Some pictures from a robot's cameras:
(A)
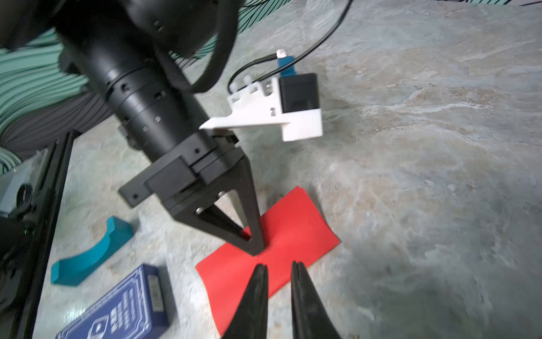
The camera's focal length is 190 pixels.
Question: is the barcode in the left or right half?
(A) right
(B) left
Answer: B

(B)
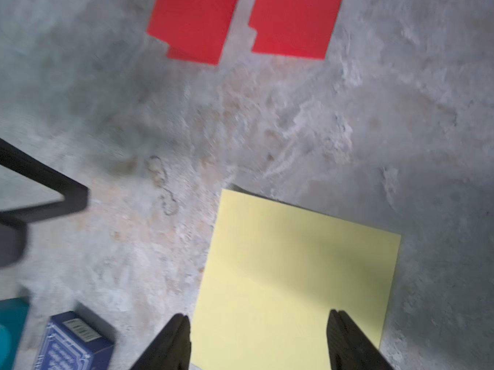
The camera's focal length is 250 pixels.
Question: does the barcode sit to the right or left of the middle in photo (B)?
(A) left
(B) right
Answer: A

